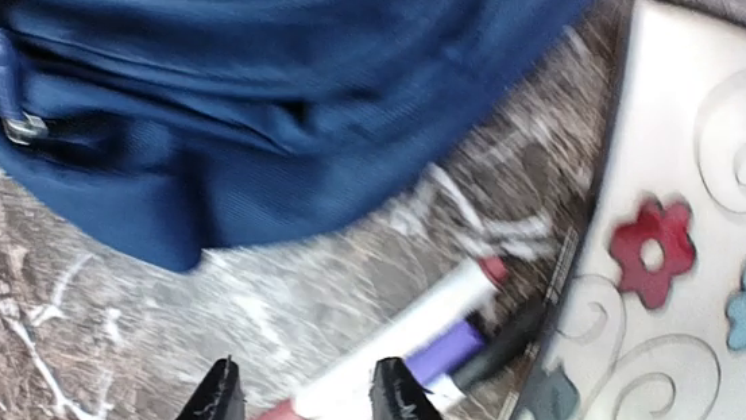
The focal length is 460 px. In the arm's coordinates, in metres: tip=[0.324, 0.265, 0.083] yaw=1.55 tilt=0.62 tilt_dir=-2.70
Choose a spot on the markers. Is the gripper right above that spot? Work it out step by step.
Markers: pixel (387, 342)
Spot straight below the gripper: (369, 307)
Offset right in the image ≈ 0.007 m
Offset up in the image ≈ -0.011 m
Image right, in the arm's axes = (cos(yaw), sin(yaw)) = (cos(1.55), sin(1.55)) = (0.021, 1.000)
Image up, in the arm's axes = (-sin(yaw), cos(yaw)) = (-1.000, 0.021)
Move = offset right × image right + offset up × image up = 0.007 × (0.021, 1.000) + (-0.011) × (-1.000, 0.021) = (0.011, 0.007) m
New position = tip + move = (0.324, 0.265) + (0.011, 0.007) = (0.335, 0.272) m
Distance to move = √(0.011² + 0.007²) = 0.013 m
Lined up (within 0.02 m)? 0.013 < 0.02, so yes
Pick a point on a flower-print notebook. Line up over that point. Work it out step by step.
Flower-print notebook: pixel (671, 268)
Spot straight below the gripper: (369, 307)
Offset right in the image ≈ 0.108 m
Offset up in the image ≈ 0.013 m
Image right, in the arm's axes = (cos(yaw), sin(yaw)) = (cos(1.55), sin(1.55)) = (0.021, 1.000)
Image up, in the arm's axes = (-sin(yaw), cos(yaw)) = (-1.000, 0.021)
Move = offset right × image right + offset up × image up = 0.108 × (0.021, 1.000) + 0.013 × (-1.000, 0.021) = (-0.011, 0.108) m
New position = tip + move = (0.324, 0.265) + (-0.011, 0.108) = (0.313, 0.373) m
Distance to move = √((-0.011)² + 0.108²) = 0.109 m
Lined up before the move (within 0.02 m)? 0.109 ≥ 0.02, so no
